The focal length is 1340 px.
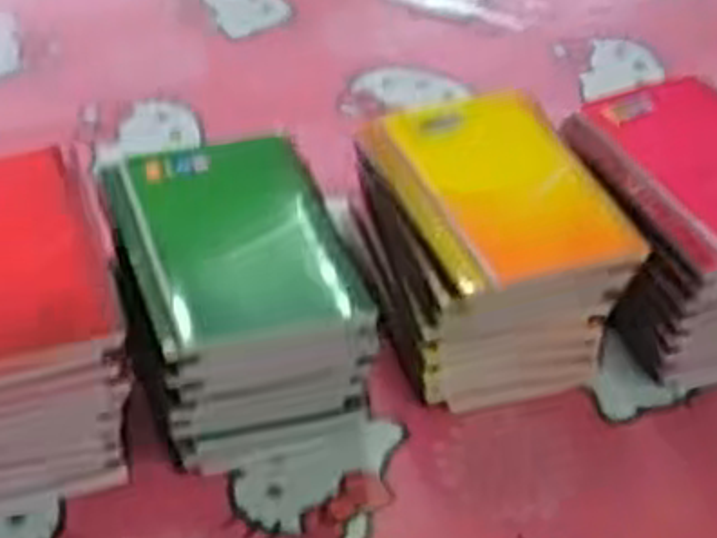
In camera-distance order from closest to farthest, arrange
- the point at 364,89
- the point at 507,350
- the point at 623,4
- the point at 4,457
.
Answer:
the point at 4,457
the point at 507,350
the point at 364,89
the point at 623,4

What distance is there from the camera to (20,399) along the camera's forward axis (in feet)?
1.784

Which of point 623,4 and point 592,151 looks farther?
point 623,4

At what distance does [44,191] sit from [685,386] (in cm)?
32.5

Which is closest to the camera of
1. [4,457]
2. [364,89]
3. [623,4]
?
[4,457]

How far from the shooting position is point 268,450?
0.621 meters

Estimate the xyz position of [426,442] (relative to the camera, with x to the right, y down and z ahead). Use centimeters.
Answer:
(3.2, 8.1, 63.2)

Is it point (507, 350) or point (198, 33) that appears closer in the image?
point (507, 350)

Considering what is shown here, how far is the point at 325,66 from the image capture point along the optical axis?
33.95 inches

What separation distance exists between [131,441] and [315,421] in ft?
0.276

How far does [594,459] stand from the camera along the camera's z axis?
0.624 m

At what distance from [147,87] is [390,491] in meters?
0.345

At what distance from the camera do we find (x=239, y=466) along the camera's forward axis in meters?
0.612

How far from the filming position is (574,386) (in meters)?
0.655

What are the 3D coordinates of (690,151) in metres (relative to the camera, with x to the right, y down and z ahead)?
(0.174, -0.062, 0.697)

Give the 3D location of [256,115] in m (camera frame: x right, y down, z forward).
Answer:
(-0.063, -0.095, 0.820)

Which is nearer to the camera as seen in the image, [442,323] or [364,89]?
[442,323]

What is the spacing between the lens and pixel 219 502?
0.594 m

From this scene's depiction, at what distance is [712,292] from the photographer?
0.631m

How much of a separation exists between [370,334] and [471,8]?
406 mm

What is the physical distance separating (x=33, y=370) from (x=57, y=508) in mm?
81

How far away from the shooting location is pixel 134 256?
1.944ft

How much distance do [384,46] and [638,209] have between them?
0.297 metres
